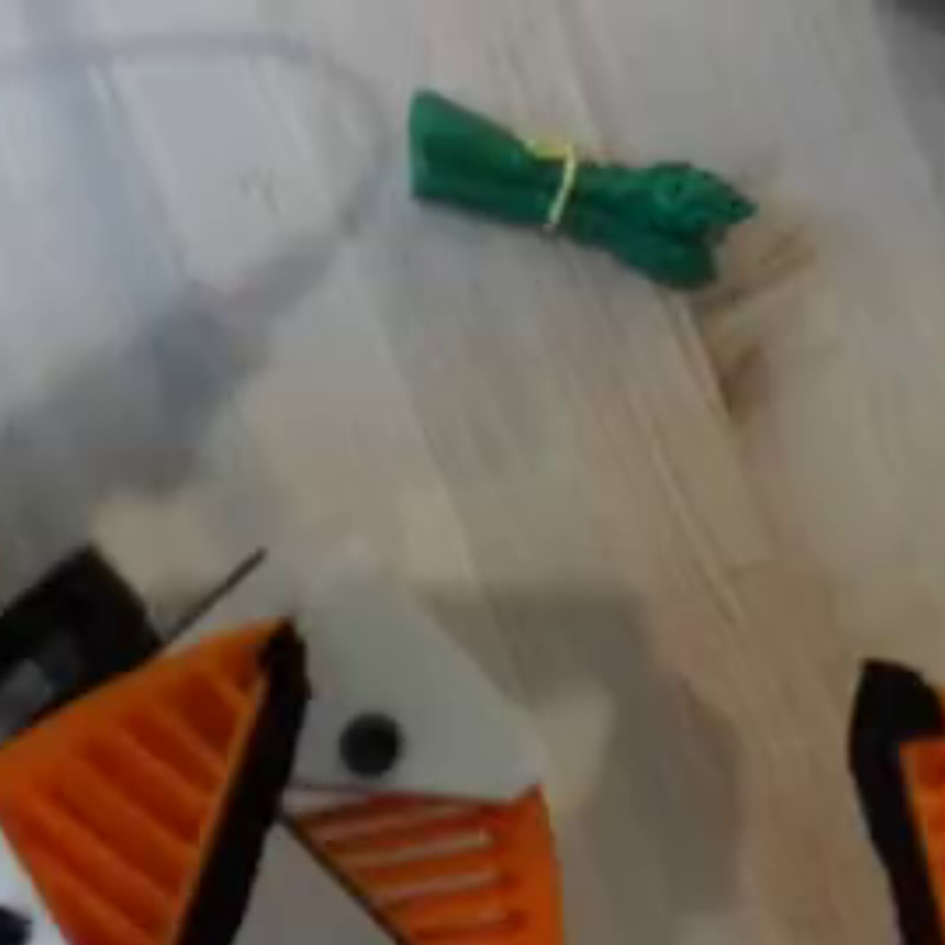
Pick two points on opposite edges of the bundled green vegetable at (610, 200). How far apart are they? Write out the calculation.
True size ≈ 9.5 cm
Edge pixels: (410, 130), (720, 239)
Apparent size = √((720 − 410)² + (239 − 130)²) = 329 px
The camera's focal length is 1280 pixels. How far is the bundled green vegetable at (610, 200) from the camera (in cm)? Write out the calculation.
Depth = focal length × true size / apparent size = 1280 × 9.5 / 329 = 37.0 cm
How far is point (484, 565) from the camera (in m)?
0.384
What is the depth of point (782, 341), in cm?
40.2
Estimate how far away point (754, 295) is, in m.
0.400
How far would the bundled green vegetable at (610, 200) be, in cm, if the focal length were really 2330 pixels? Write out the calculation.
Depth = focal length × true size / apparent size = 2330 × 9.5 / 329 = 67.3 cm
